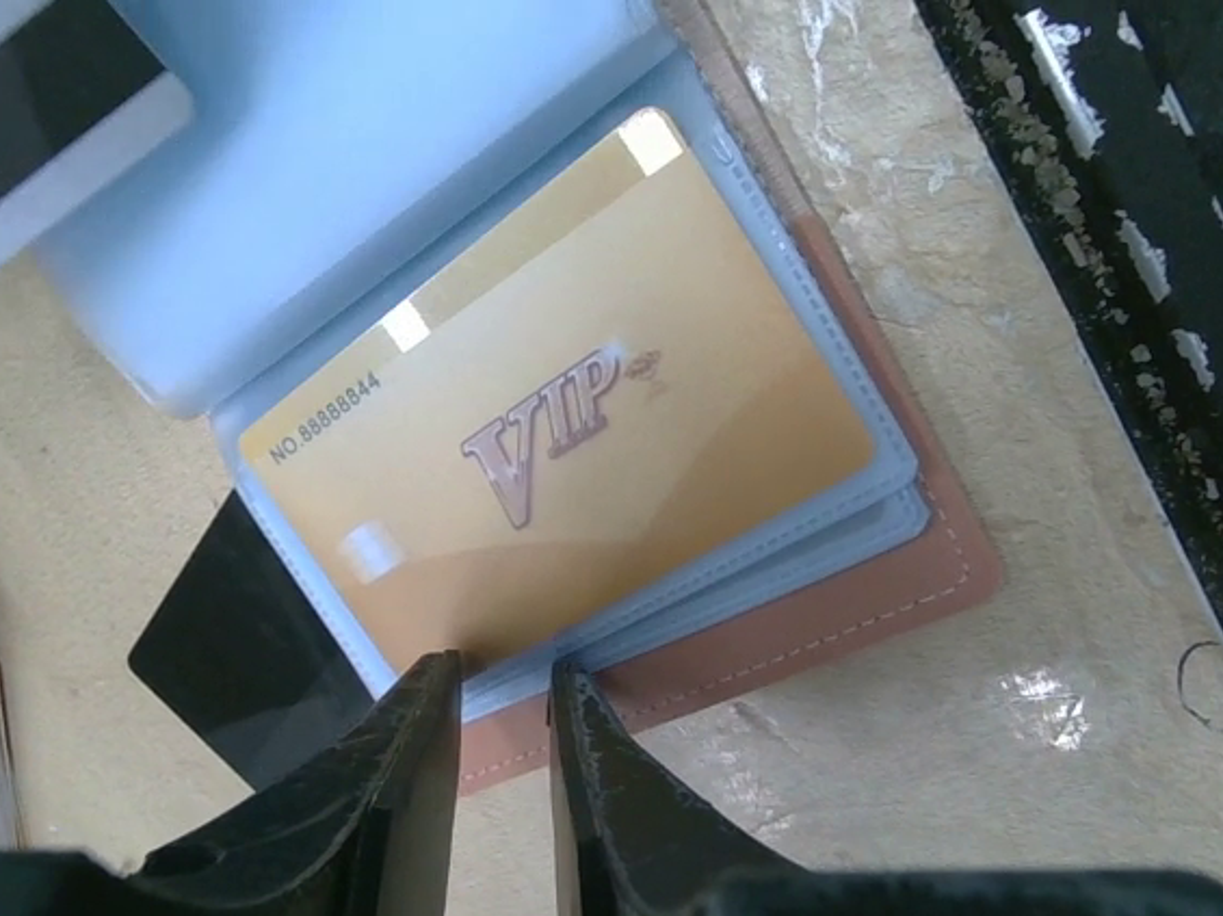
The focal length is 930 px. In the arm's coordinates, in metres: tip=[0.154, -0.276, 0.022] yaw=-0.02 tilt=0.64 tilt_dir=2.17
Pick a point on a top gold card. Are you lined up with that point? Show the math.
Top gold card: at (587, 412)
Spot straight below the gripper: (507, 675)
Offset right in the picture: about 0.013 m
Offset up in the picture: about 0.044 m
Picture right, in the arm's axes = (cos(yaw), sin(yaw)) = (cos(-0.02), sin(-0.02)) = (1.000, -0.020)
Picture up, in the arm's axes = (-sin(yaw), cos(yaw)) = (0.020, 1.000)
Move = offset right * picture right + offset up * picture up = 0.013 * (1.000, -0.020) + 0.044 * (0.020, 1.000) = (0.014, 0.044) m
Goal = tip + move = (0.154, -0.276) + (0.014, 0.044) = (0.168, -0.232) m
Length of the move = sqrt(0.014^2 + 0.044^2) = 0.046 m
Lined up (within 0.02 m)? 0.046 >= 0.02, so no
